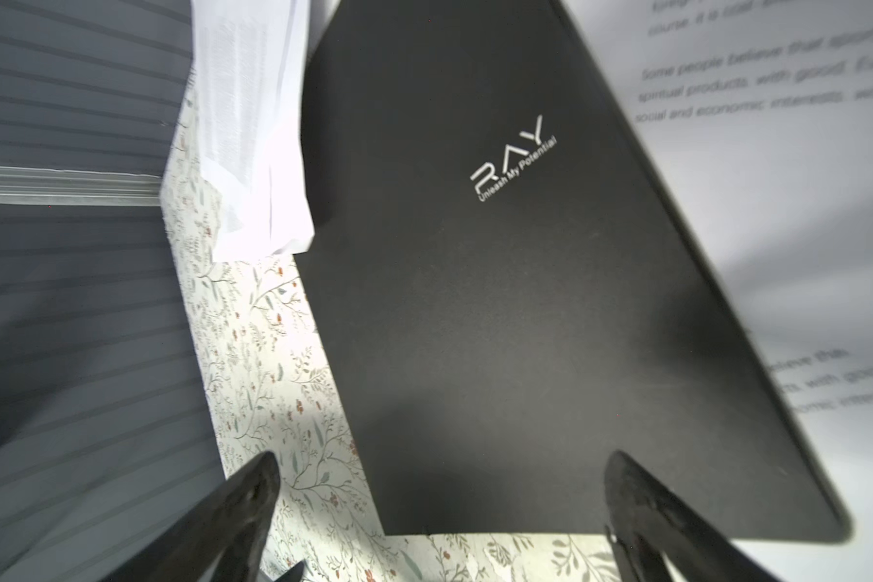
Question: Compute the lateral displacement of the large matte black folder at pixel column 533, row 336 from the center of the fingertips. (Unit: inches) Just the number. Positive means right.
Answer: 2

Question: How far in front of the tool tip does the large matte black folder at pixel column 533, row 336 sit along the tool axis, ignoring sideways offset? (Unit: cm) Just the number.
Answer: 7

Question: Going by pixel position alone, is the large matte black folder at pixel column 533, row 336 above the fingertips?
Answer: yes

